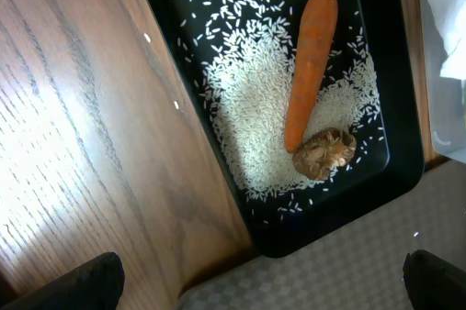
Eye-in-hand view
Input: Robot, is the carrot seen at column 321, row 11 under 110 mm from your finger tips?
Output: no
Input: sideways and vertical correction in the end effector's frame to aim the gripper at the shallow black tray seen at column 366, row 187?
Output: right: 111 mm; down: 96 mm
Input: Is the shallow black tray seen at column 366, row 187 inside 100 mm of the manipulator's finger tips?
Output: no
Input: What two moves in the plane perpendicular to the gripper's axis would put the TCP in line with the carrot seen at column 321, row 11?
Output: right: 44 mm; up: 76 mm
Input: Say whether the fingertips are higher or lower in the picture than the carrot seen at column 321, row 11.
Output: lower
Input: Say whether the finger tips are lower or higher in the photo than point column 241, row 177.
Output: lower
